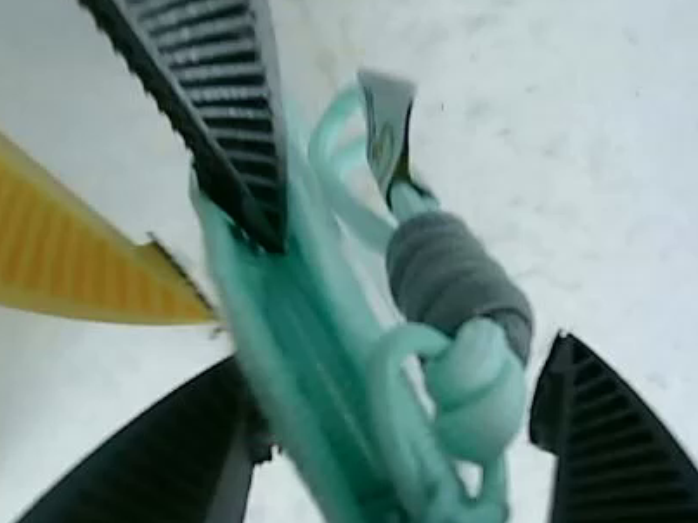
### What depth would a depth sensor at the camera report for point (407, 40)?
0.307 m

### Can you estimate how far point (463, 161) is from point (271, 258)?
0.184 m

### Looking at this photo, is point (321, 52) or point (414, 496) farther from where the picture was taken?
point (321, 52)

### Check whether the distance from the camera to point (463, 161) exceeds 0.1 m.
yes

### how far away is point (494, 251) from point (414, 496)
0.221 m

### Which is further off, point (271, 258) or point (494, 251)?
point (494, 251)

### I'd like the distance from the camera to point (32, 489).
0.258 m

